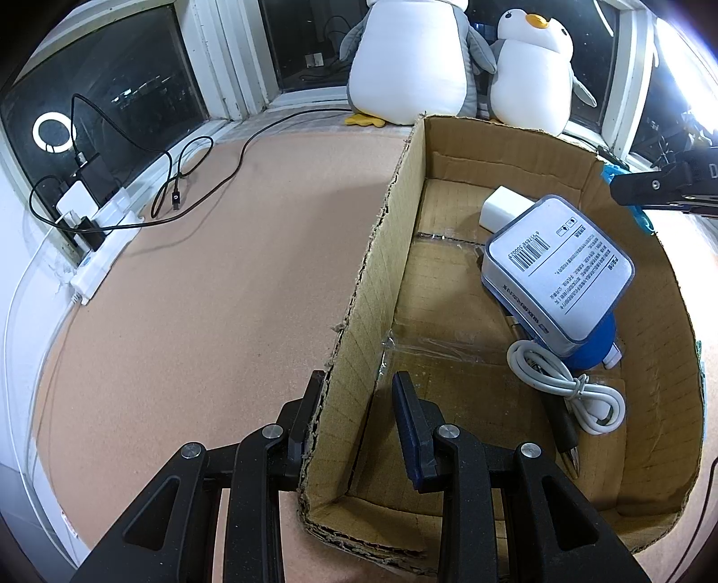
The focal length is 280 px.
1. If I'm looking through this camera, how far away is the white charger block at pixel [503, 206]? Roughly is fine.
0.16 meters
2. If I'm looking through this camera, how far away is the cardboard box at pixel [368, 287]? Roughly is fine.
0.10 meters
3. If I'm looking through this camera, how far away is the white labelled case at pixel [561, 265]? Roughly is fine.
0.10 meters
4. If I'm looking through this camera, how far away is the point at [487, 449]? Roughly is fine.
0.07 meters
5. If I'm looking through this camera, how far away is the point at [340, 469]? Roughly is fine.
0.09 meters
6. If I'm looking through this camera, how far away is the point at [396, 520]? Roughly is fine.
0.09 meters
